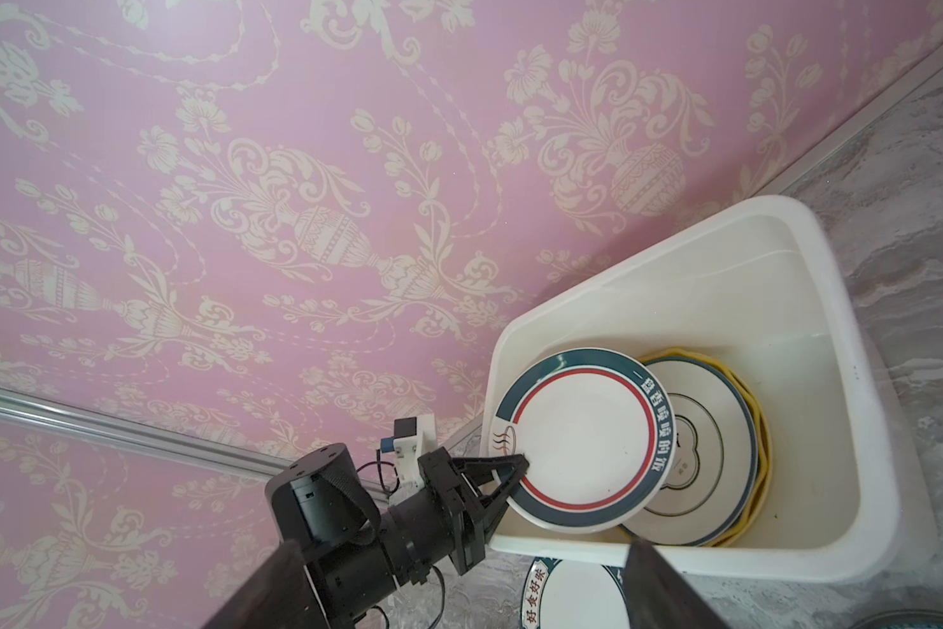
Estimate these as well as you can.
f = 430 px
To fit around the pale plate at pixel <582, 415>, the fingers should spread 13.9 centimetres.
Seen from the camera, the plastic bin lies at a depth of 37.8 centimetres.
